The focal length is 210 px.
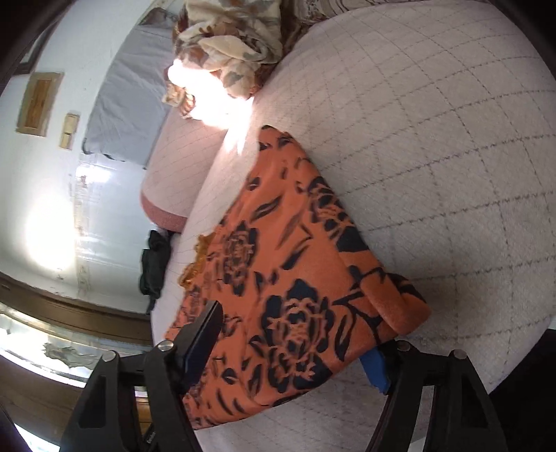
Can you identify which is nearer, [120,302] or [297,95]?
[297,95]

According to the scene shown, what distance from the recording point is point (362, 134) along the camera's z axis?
0.150 metres

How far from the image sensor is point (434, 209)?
3.79 inches

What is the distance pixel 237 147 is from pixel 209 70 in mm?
214

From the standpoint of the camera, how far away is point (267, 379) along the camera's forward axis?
0.128m

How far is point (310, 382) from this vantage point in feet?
0.326

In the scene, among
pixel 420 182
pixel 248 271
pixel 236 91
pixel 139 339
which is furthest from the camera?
pixel 139 339

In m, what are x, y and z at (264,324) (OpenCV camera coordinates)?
(-0.011, 0.056, 0.143)

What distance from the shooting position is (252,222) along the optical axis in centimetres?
20.5

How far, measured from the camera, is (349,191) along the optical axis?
15.2 cm

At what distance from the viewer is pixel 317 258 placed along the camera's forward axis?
0.387 feet

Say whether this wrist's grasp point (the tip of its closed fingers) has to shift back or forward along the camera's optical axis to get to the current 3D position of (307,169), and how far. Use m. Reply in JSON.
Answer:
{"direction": "forward", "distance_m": 0.025}

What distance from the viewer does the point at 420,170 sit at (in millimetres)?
106

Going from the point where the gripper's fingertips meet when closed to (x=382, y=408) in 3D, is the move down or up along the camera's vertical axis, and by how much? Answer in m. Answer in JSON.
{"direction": "down", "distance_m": 0.060}

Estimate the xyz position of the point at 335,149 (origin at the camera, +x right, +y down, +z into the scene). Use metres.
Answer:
(0.049, -0.083, 0.174)

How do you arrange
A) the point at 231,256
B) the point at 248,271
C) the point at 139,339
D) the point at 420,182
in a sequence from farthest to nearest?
1. the point at 139,339
2. the point at 231,256
3. the point at 248,271
4. the point at 420,182

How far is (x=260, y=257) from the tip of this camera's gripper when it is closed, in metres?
0.054

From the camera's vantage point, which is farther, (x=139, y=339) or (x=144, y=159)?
(x=139, y=339)

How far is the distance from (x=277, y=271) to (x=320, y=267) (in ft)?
0.131

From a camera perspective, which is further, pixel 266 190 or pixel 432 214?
pixel 266 190

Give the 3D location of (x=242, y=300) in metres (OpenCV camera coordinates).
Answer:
(-0.034, 0.050, 0.187)

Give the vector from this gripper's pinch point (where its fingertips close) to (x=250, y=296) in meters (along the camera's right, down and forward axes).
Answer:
(-0.025, 0.006, 0.044)

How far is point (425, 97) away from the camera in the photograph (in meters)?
0.102

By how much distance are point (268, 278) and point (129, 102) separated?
0.856m

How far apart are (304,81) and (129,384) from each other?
14.53 inches

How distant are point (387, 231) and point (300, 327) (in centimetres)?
7.7

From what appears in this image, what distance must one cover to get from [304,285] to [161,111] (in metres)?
0.811
